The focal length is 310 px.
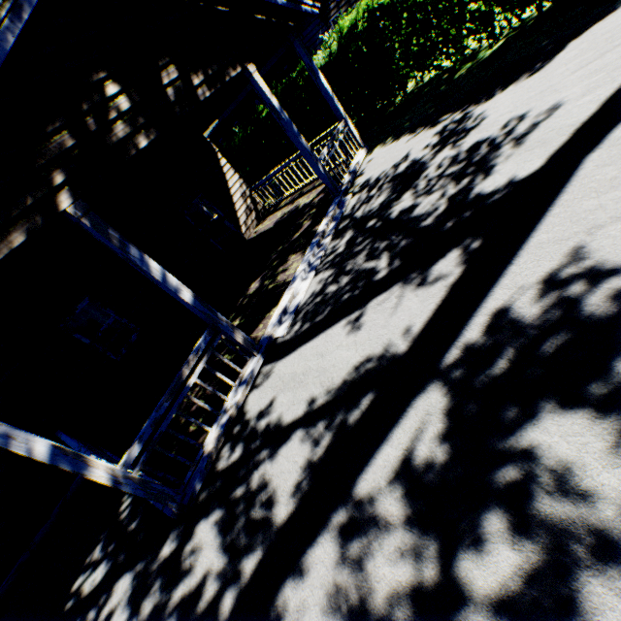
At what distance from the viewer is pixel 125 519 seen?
531 centimetres

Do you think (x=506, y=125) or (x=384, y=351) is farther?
(x=506, y=125)

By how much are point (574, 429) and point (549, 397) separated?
0.93 ft

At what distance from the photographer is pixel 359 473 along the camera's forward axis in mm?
3143

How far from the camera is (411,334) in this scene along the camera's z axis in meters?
3.86

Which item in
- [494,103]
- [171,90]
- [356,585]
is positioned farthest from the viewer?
[494,103]

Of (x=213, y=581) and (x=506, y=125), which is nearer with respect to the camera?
(x=213, y=581)

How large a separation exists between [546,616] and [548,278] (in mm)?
2718

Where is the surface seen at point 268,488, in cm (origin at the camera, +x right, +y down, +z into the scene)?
(-51, 216, 376)

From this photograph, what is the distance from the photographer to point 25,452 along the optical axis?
3324 millimetres

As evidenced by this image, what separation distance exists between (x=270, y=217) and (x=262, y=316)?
21.0 ft

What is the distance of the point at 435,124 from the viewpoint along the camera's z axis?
7.65 metres

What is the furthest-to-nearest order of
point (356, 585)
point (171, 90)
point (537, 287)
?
point (171, 90) > point (537, 287) > point (356, 585)

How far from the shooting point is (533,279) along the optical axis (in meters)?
3.27

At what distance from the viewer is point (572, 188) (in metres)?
3.70

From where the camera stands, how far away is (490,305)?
11.2ft

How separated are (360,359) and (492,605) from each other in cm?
254

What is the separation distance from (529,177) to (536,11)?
7.06m

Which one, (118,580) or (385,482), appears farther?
(118,580)

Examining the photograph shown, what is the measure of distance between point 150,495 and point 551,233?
19.2 ft

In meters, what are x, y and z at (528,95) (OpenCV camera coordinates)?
(4.00, -3.95, 5.71)

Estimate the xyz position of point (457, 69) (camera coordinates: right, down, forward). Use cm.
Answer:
(438, -718, 925)

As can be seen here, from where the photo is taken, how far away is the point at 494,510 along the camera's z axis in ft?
7.50
